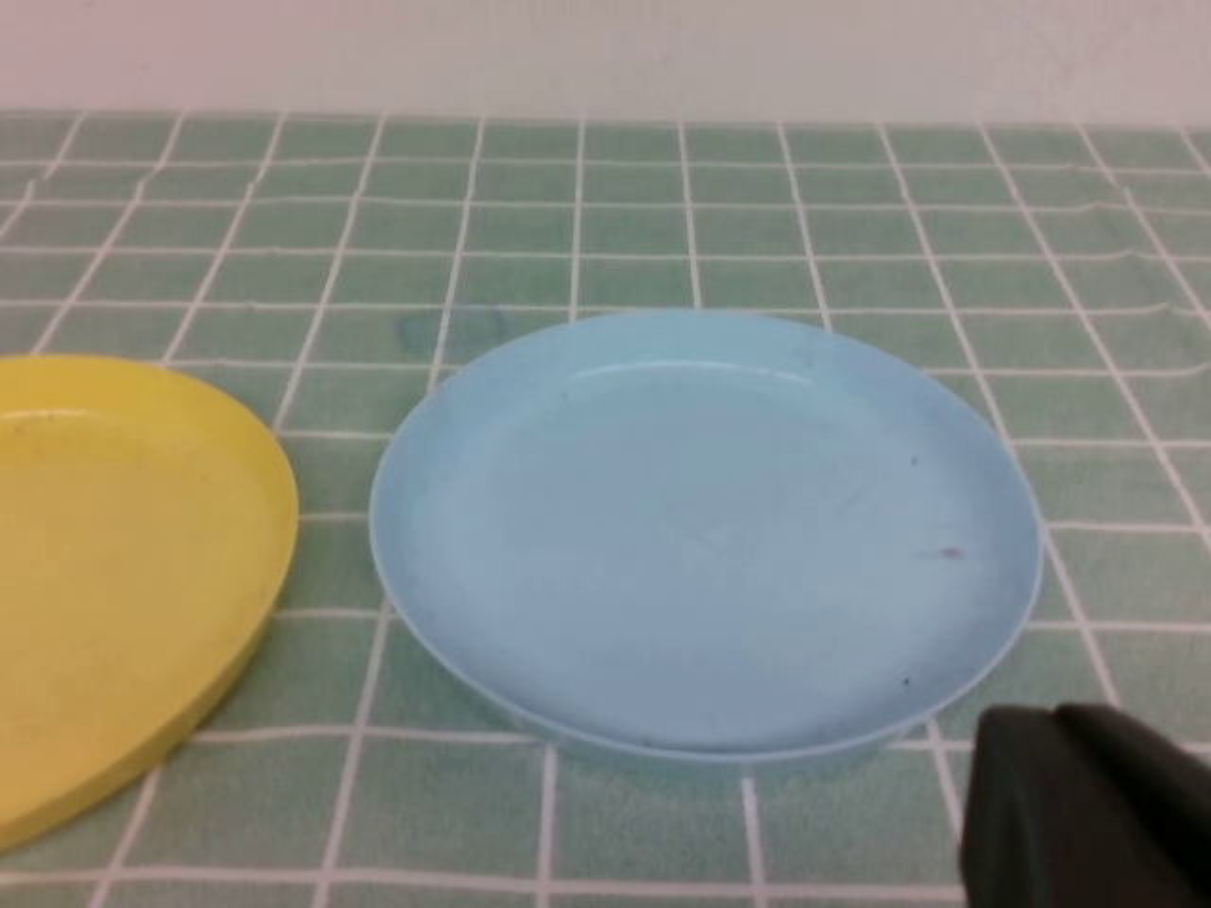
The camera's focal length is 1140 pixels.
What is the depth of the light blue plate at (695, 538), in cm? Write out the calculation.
True span ~ 18.6 cm
Opposite edges: (371, 509), (1040, 568)
Span in pixels = sqrt((1040 - 371)**2 + (568 - 509)**2) = 672 px
Depth = focal length * true span / span in pixels = 1140 * 18.6 / 672 = 31.6 cm
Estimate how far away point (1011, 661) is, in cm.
30.9
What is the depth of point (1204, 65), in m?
0.514
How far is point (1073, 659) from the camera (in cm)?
31.0
